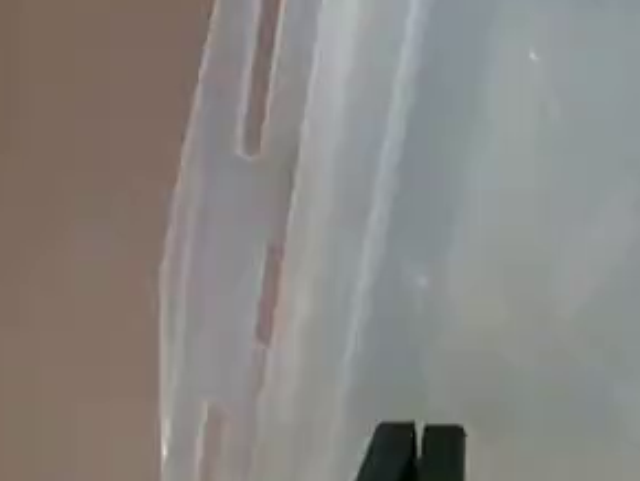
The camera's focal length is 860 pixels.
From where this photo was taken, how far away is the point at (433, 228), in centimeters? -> 28.1 cm
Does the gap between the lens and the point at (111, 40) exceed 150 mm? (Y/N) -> Y
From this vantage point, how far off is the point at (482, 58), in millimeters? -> 248 mm
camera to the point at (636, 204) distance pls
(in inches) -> 11.2 in
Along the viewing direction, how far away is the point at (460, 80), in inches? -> 9.9 in
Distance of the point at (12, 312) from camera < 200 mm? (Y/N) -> N
